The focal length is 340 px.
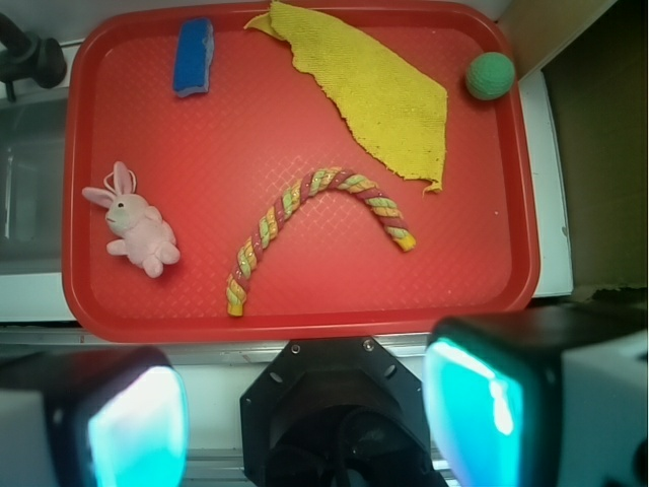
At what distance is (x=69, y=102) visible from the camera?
0.933 ft

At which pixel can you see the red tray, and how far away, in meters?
(305, 132), 0.293 meters

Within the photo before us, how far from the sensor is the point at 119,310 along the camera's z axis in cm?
27.9

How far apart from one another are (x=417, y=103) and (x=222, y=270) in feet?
0.734

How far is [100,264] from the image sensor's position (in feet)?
0.927

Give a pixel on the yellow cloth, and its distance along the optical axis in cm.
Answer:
[375,91], 29.0 cm

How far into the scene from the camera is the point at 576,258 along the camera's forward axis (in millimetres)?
285

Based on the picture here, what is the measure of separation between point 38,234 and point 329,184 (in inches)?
10.51

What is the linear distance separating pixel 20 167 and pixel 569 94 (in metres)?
0.510

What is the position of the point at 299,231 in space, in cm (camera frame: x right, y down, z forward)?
(-0.7, -1.4, 28.6)

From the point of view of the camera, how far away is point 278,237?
0.285m

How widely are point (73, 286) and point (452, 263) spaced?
0.320 m

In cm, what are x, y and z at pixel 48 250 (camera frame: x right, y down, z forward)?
(-23.4, 0.2, 28.7)

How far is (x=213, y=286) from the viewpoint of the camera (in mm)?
283

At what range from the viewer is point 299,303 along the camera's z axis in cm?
28.2

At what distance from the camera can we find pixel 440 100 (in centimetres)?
29.1
